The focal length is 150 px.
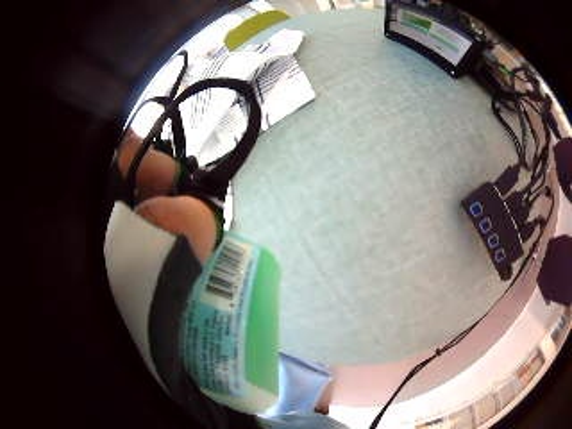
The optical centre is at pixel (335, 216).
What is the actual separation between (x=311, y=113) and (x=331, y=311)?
23.7 cm

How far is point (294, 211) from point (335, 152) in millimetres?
75

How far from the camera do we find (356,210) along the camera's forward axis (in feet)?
0.463

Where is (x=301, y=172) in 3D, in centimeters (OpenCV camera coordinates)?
(-3.6, -4.6, 14.6)

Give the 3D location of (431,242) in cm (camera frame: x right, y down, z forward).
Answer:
(10.0, 2.7, 13.0)

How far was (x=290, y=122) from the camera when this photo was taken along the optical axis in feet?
0.464

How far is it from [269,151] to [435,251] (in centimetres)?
21.8

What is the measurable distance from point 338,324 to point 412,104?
28.0 centimetres

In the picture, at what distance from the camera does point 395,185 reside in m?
0.131

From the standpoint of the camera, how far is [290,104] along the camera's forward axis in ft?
0.443

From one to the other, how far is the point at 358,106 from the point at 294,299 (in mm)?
242

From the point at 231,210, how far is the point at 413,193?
226 millimetres

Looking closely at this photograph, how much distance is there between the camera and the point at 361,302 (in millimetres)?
152

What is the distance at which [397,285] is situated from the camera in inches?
5.58

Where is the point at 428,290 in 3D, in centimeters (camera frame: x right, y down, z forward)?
(10.9, 8.7, 13.5)

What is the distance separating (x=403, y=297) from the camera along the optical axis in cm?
14.1

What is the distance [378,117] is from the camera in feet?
0.407

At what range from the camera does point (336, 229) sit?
0.482 ft
